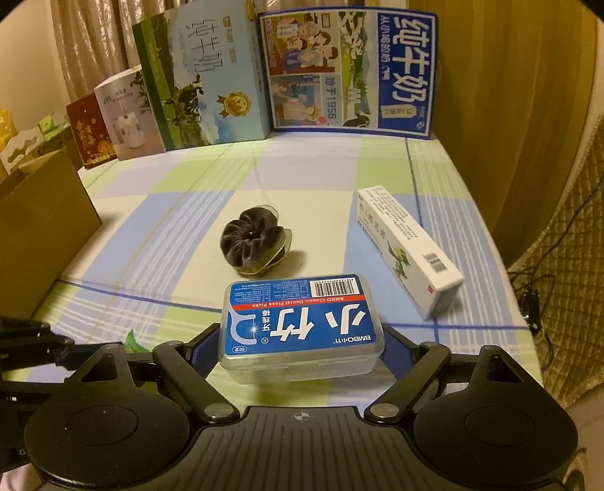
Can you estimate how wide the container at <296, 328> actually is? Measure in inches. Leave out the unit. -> 2.0
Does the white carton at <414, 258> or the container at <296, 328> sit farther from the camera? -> white carton
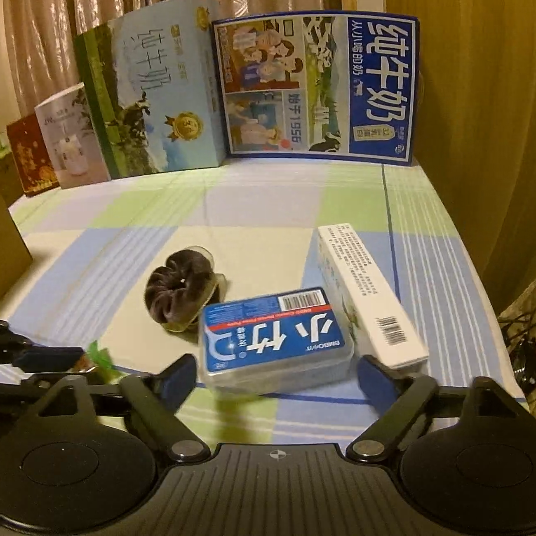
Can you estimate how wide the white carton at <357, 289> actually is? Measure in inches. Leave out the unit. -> 1.4
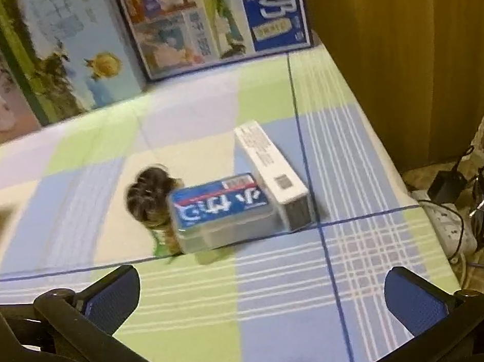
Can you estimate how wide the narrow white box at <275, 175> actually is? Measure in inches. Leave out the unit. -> 1.2
